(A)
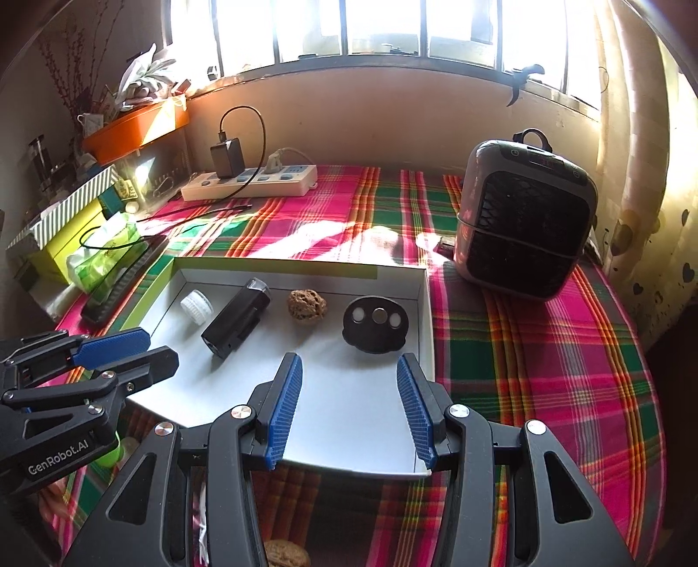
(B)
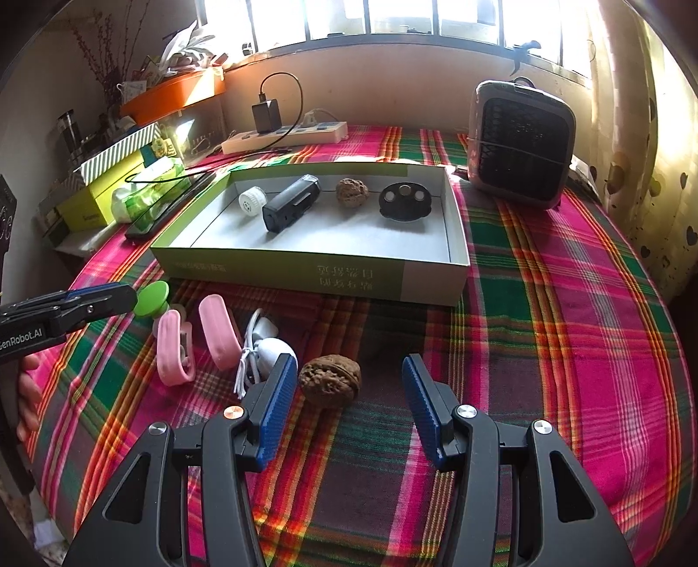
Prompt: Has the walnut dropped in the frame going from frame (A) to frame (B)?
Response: No.

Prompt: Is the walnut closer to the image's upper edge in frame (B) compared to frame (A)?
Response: Yes.

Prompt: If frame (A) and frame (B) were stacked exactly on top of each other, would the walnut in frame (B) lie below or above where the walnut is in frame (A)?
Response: Above.

